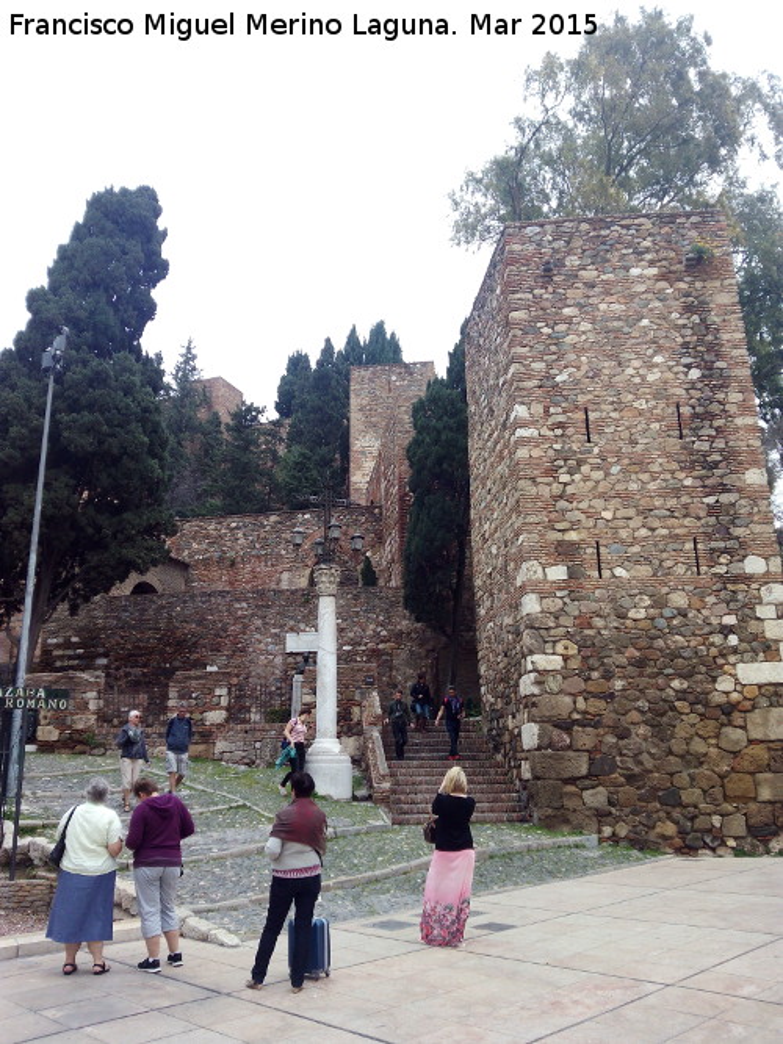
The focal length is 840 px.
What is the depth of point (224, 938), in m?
6.29
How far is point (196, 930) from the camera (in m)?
6.54
